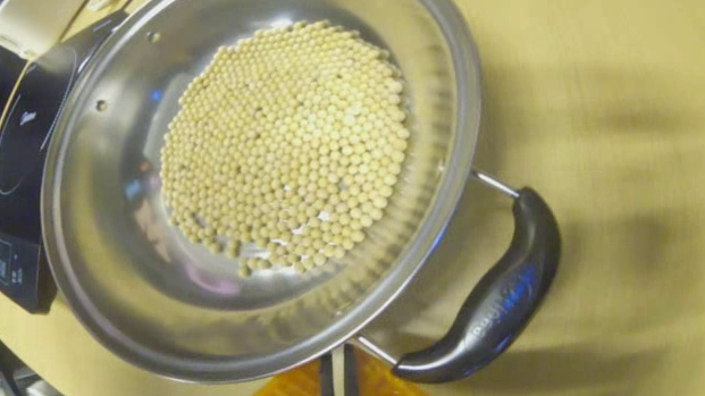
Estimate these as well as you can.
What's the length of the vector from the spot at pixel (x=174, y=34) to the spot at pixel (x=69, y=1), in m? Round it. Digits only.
0.51
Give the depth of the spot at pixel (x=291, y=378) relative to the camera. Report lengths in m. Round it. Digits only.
0.11
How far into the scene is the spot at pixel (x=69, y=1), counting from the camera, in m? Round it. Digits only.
0.42
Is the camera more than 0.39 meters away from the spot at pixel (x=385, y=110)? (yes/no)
no
